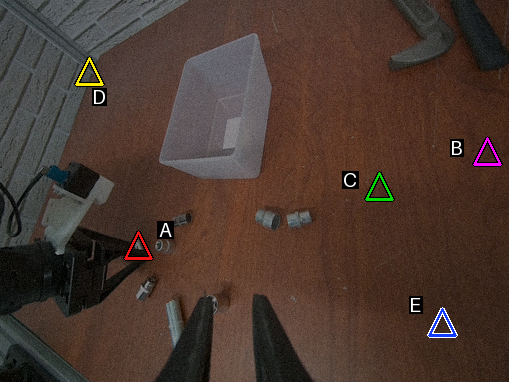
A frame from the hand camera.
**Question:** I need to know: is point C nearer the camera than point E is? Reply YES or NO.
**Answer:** NO

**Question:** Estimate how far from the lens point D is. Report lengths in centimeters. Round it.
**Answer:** The camera is 73 cm from point D.

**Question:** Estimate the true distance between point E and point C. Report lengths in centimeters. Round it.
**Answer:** Somewhere around 10 cm.

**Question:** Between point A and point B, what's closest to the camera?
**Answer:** Pretty sure it's point B.

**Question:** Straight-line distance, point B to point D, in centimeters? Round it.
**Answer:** They're about 103 cm apart.

